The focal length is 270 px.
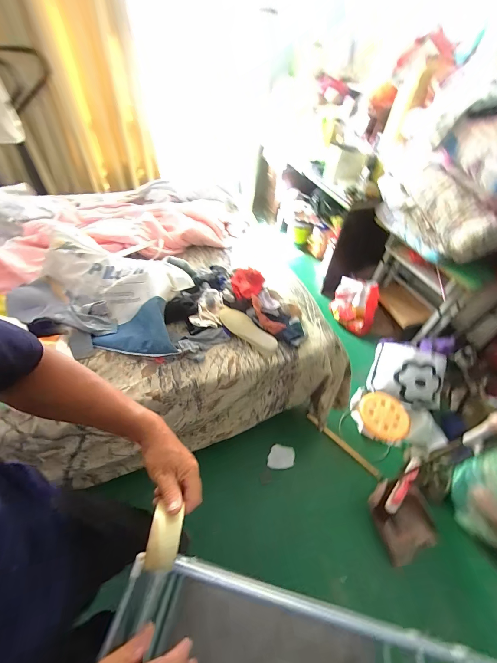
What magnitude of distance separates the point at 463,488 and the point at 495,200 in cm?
127.8

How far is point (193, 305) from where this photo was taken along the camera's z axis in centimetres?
98.1

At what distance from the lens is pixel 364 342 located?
6.692 ft

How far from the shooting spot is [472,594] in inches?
55.38

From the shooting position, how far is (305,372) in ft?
3.624

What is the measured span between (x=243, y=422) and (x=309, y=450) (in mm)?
575

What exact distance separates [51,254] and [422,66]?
6.781 ft

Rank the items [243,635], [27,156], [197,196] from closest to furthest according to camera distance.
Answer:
[243,635]
[197,196]
[27,156]

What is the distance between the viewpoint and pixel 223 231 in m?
1.493

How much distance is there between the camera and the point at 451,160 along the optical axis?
1215mm

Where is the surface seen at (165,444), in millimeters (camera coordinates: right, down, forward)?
(-128, 174, 420)

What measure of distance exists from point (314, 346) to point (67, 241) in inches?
41.42

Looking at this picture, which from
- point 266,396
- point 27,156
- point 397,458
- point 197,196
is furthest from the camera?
point 27,156

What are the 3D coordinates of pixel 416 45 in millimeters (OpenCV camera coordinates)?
(1030, -1748, 1662)

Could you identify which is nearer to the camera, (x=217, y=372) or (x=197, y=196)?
(x=217, y=372)

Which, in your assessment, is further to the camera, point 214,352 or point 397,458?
point 397,458

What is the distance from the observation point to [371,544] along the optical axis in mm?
1247

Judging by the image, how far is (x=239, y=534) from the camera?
56.03 inches

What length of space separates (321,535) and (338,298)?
152.4 cm

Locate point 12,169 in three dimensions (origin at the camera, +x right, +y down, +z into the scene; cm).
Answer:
(-161.0, -110.4, 185.3)

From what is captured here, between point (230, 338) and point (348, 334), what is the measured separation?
141.7cm

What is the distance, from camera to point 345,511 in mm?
1379

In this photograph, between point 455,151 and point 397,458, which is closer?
point 455,151
